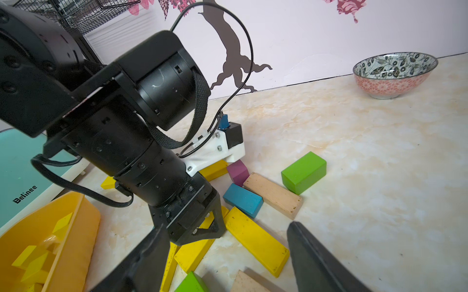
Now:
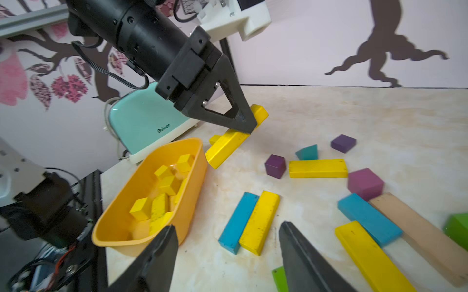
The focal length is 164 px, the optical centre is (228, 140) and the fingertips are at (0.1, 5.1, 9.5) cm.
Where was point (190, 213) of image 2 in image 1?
[80, 286]
